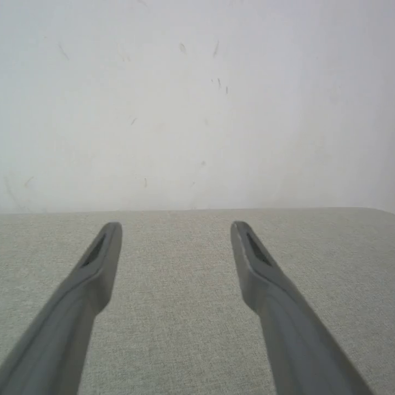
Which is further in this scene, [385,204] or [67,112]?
[385,204]

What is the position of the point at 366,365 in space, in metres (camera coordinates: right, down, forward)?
(0.144, 0.143, 0.221)

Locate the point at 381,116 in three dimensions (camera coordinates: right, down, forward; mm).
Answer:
(462, -205, 689)

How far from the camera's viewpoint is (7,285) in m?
0.243

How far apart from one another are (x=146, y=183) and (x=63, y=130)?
196mm

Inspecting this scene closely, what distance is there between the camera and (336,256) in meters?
0.372

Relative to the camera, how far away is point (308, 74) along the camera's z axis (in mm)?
592

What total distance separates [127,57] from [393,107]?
2.139 ft

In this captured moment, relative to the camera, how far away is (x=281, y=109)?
60.9 cm

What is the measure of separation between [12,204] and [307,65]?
27.06 inches

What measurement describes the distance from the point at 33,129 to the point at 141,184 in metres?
0.234

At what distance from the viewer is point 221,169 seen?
24.93 inches

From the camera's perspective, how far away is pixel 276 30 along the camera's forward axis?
536 millimetres

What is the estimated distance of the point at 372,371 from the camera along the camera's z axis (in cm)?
21.7

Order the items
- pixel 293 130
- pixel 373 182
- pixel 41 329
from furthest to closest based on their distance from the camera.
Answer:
pixel 373 182 → pixel 293 130 → pixel 41 329

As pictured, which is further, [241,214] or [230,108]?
[230,108]

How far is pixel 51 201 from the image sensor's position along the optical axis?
0.562 m

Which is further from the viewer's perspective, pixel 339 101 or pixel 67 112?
pixel 339 101

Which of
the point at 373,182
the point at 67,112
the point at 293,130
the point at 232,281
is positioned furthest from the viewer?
the point at 373,182

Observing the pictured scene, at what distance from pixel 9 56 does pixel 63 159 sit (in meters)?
0.193

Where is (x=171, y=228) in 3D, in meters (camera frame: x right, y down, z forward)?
(-0.038, 0.045, 0.386)

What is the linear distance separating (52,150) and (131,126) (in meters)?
0.160

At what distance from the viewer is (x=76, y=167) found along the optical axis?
0.545m
